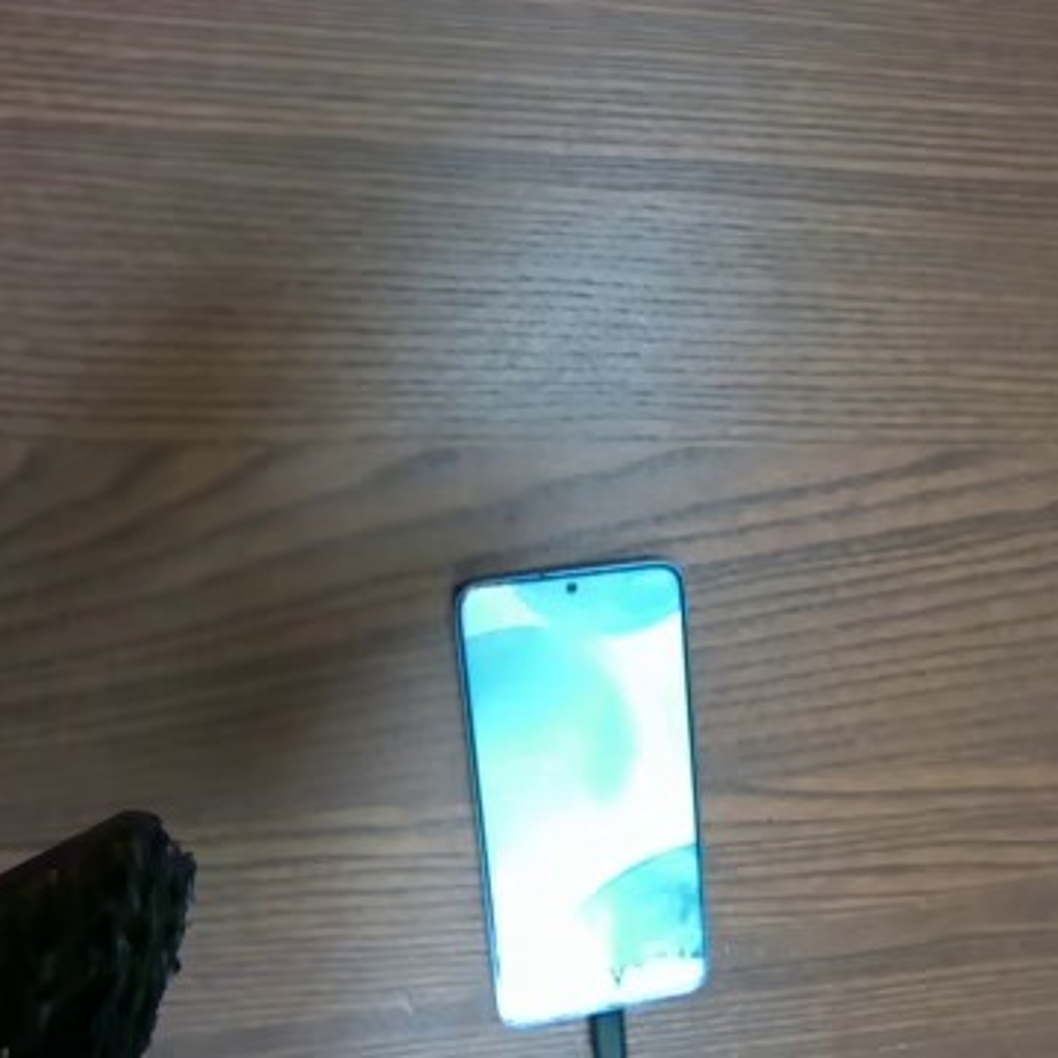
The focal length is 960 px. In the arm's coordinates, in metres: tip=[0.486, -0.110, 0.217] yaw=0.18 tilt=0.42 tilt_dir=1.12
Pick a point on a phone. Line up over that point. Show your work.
Phone: at (574, 656)
Where the gripper would land: (467, 552)
Offset right in the image ≈ 0.034 m
Offset up in the image ≈ -0.034 m
Image right, in the arm's axes = (cos(yaw), sin(yaw)) = (cos(0.18), sin(0.18)) = (0.984, 0.179)
Image up, in the arm's axes = (-sin(yaw), cos(yaw)) = (-0.179, 0.984)
Move = offset right × image right + offset up × image up = 0.034 × (0.984, 0.179) + (-0.034) × (-0.179, 0.984) = (0.040, -0.027) m
Target = tip + move = (0.486, -0.110) + (0.040, -0.027) = (0.526, -0.137) m
Length of the move = √(0.040² + (-0.027)²) = 0.048 m
Lined up before the move (within 0.02 m)? 0.048 ≥ 0.02, so no
